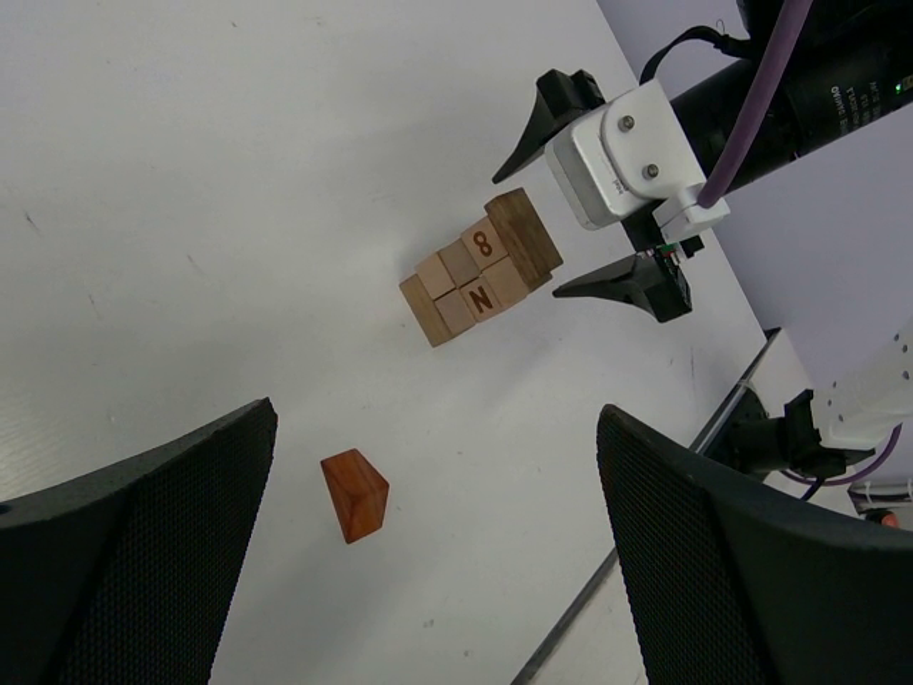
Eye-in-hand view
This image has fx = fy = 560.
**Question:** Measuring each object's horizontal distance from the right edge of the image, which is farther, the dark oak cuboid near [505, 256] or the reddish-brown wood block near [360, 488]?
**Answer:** the reddish-brown wood block

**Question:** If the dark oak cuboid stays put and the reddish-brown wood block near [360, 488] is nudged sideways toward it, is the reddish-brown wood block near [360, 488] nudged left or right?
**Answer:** right

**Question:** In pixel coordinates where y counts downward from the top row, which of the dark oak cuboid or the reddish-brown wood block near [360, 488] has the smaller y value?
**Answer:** the dark oak cuboid

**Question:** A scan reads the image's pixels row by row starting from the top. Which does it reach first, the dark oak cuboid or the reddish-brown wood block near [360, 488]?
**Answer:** the dark oak cuboid

